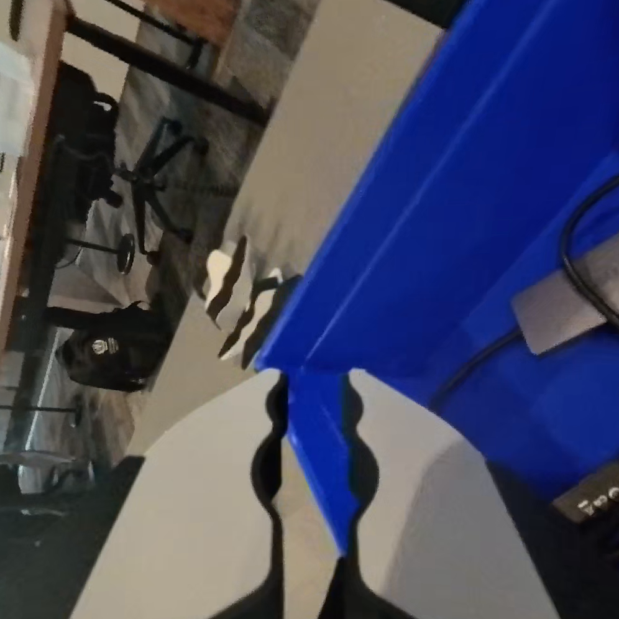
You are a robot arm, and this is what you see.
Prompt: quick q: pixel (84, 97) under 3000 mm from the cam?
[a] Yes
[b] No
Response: a

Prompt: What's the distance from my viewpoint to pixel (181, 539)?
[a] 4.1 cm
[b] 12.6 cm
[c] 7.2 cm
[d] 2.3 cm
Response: c

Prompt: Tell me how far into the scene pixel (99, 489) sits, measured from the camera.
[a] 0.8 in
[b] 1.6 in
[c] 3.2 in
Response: c

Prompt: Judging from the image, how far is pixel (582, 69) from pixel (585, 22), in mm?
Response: 16 mm

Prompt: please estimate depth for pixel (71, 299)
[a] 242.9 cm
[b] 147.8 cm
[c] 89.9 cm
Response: a

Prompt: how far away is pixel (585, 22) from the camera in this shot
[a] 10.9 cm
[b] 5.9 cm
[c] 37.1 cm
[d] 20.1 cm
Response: d

